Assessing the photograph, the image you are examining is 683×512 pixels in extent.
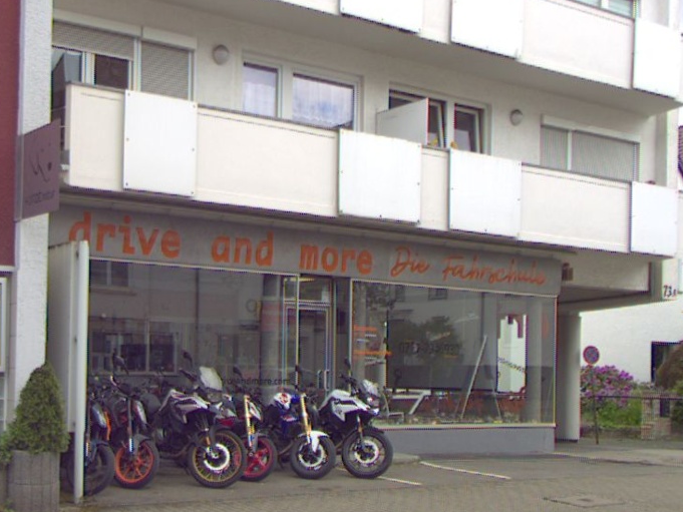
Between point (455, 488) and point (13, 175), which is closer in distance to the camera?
point (13, 175)

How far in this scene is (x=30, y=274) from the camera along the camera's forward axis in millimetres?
9288

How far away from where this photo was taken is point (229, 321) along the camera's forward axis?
68.6 ft

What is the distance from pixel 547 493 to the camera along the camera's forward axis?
1140cm

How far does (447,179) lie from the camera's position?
15506 millimetres

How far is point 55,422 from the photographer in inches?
351

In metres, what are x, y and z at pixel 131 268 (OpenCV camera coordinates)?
(-4.18, 0.20, 19.53)

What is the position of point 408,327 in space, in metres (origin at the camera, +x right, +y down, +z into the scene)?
(1.30, 1.42, 20.99)

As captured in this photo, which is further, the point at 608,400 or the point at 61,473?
the point at 608,400

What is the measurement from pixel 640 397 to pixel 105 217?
1644 centimetres

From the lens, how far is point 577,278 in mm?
21979

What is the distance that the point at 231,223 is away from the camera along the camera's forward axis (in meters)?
14.2

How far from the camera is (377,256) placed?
16.1m

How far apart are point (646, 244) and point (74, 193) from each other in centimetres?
1154

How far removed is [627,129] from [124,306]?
10.2m

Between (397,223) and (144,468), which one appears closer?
(144,468)

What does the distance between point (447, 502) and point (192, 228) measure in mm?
5403

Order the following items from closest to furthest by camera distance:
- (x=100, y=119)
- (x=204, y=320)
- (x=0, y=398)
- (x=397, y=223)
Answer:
(x=0, y=398)
(x=100, y=119)
(x=397, y=223)
(x=204, y=320)

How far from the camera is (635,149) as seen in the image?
20.9 metres

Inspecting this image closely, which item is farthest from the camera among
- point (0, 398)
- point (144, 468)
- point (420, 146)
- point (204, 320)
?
point (204, 320)

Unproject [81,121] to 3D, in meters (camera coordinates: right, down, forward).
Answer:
(-3.08, -1.56, 11.58)

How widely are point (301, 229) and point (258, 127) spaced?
7.13 feet

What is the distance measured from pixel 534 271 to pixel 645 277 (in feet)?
10.8
